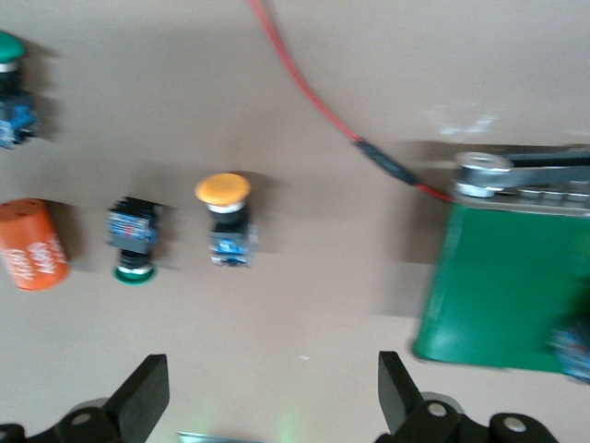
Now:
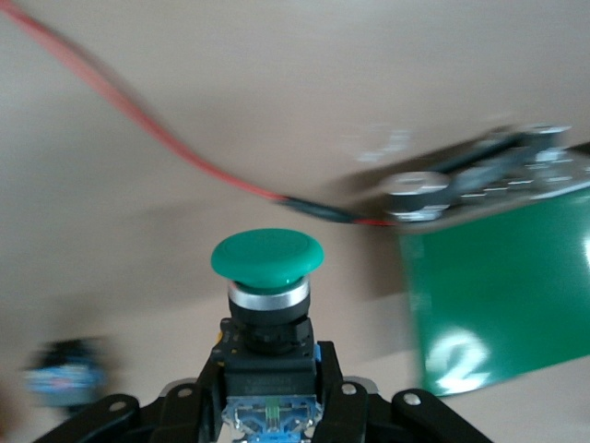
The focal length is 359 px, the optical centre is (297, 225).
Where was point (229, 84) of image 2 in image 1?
[355, 21]
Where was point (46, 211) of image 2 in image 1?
[164, 82]
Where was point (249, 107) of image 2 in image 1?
[364, 48]
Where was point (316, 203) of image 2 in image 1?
[387, 156]
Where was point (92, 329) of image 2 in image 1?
[161, 197]
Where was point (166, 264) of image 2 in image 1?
[241, 163]
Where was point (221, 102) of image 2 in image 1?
[342, 36]
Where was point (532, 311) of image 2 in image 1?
[541, 316]
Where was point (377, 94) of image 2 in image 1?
[481, 75]
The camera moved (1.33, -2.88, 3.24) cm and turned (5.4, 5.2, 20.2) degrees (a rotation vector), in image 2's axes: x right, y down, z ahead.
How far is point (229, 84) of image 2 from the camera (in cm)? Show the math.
In image 1: (355, 21)
Lens distortion: small
Corrected for the turn = (355, 21) rotated by (-5.4, -5.2, -20.2) degrees = (256, 62)
Parallax in x = 256 - 229 = 27 px
Pixels from centre = 256 - 297 = -41 px
Depth = (focal length · move right - pixels from centre · move ahead) / parallax = (359 · 1.33 - (-41) · 3.24) / 27 = (477.47 - (-132.84)) / 27 = 610.31 / 27 = 22.6 cm
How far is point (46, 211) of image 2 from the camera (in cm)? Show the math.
In image 1: (164, 82)
Lens distortion: small
Corrected for the turn = (164, 82) rotated by (-5.4, -5.2, -20.2) degrees = (93, 175)
Parallax in x = 93 - 46 = 47 px
Pixels from centre = 93 - 297 = -204 px
Depth = (focal length · move right - pixels from centre · move ahead) / parallax = (359 · 1.33 - (-204) · 3.24) / 47 = (477.47 - (-660.96)) / 47 = 1138.43 / 47 = 24.2 cm
